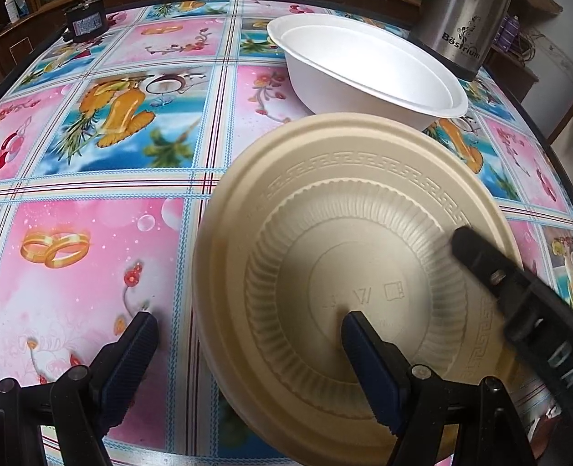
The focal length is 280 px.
Tell me how far into the scene the surface at (106, 326) sits, measured from the camera. No need to be exact.
=> 0.11 m from the camera.
Report the depth value at the surface at (128, 262). No need to be exact.
=> The surface at (128, 262) sits about 0.12 m away.
How much farther away does the surface at (176, 412) sit than the surface at (380, 412)? No need to be exact.
=> 0.02 m farther.
Please determine whether the surface at (154, 64) is closer to the camera than the surface at (447, 369).
=> No.
How far is the surface at (410, 381) located from the surface at (447, 369)? No need to be exact.
=> Estimated: 0.06 m.
The surface at (410, 381) is less than 0.093 m from camera, true?
=> Yes.
